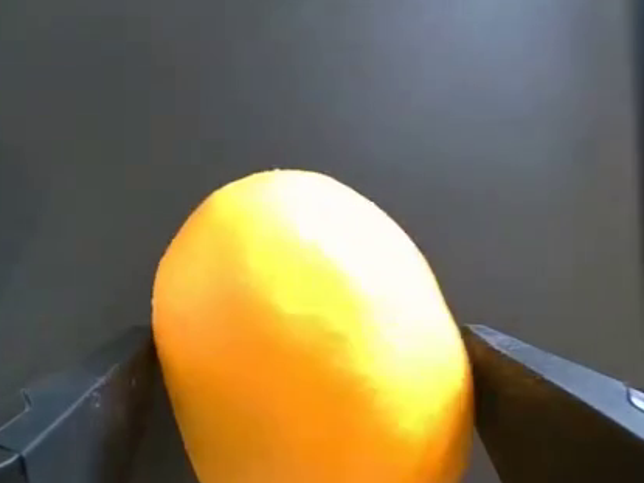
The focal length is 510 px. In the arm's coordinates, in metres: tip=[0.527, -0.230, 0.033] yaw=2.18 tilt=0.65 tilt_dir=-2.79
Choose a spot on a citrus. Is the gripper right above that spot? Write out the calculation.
Citrus: pixel (312, 356)
Where the gripper would land: (323, 357)
Offset right in the image ~ -0.009 m
Offset up in the image ~ -0.002 m
Image right, in the arm's axes = (cos(yaw), sin(yaw)) = (cos(2.18), sin(2.18)) = (-0.572, 0.820)
Image up, in the arm's axes = (-sin(yaw), cos(yaw)) = (-0.820, -0.572)
Move = offset right * image right + offset up * image up = -0.009 * (-0.572, 0.820) + (-0.002) * (-0.820, -0.572) = (0.007, -0.006) m
New position = tip + move = (0.527, -0.230) + (0.007, -0.006) = (0.534, -0.236) m
Length of the move = sqrt(0.007**2 + (-0.006)**2) = 0.009 m
Lined up (within 0.02 m)? 0.009 < 0.02, so yes
